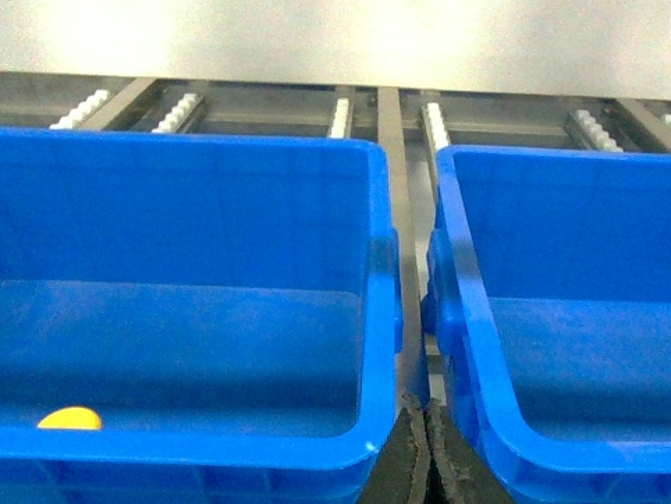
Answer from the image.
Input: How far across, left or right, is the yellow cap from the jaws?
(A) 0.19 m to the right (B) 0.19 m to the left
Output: (B) 0.19 m to the left
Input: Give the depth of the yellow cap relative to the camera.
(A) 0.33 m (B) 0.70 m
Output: (A) 0.33 m
